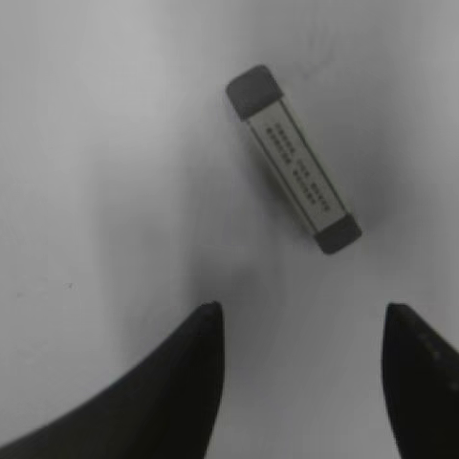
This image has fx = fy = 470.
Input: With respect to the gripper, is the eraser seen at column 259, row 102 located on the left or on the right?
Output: I'm going with left.
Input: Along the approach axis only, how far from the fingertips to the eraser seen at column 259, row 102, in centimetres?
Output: Roughly 4.4 cm.
